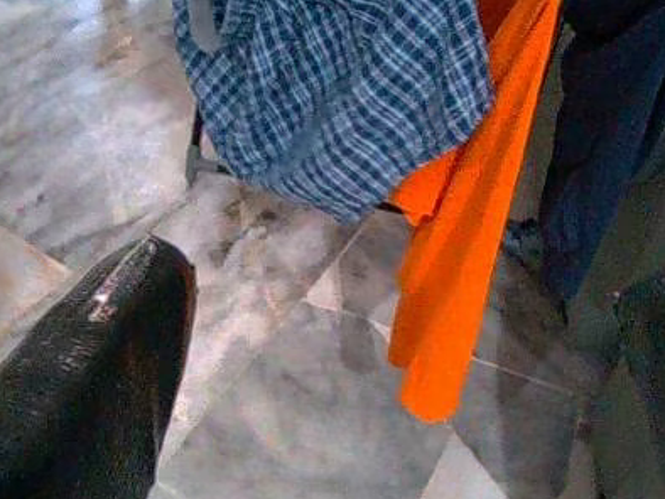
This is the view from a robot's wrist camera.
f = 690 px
[request] The surface at (x=502, y=358) or the surface at (x=586, y=488), farther from camera?
[reply] The surface at (x=502, y=358)
[request] Please give distance of the surface at (x=437, y=34) from the surface at (x=459, y=459). A rough figure will do.
[reply] ~65 centimetres
[request] How far off is the surface at (x=437, y=34) from whoever took this picture? A rough figure will do.
[reply] ~50 centimetres
[request] camera to the surface at (x=355, y=235) longer than camera to the surface at (x=459, y=459)? Return a boolean.
[reply] True
[request] Identify whichever of the surface at (x=454, y=472) and the surface at (x=544, y=9) lies farther from the camera.
[reply] The surface at (x=454, y=472)
[request] If you measured straight from the surface at (x=355, y=235) to the surface at (x=586, y=488) with a ruler, what would you get? A rough figure will do.
[reply] ~55 centimetres
[request] How far off is the surface at (x=544, y=9) from the surface at (x=454, y=472)? A rough figure will do.
[reply] ~65 centimetres
